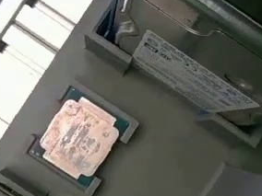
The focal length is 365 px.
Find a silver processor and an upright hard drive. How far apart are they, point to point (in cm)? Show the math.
Silver processor: pixel (78, 138), depth ≈ 24.1 cm
Upright hard drive: pixel (215, 68), depth ≈ 15.3 cm
Gap in the image plane ≈ 7.1 cm
Depth gap = 24.1 - 15.3 = 8.8 cm
Total distance = sqrt(gap in the image plane^2 + depth gap^2) = sqrt(7.1^2 + 8.8^2) = 11.3 cm
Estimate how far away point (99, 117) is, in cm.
24.2
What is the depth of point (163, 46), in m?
0.168
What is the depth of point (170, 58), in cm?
17.8
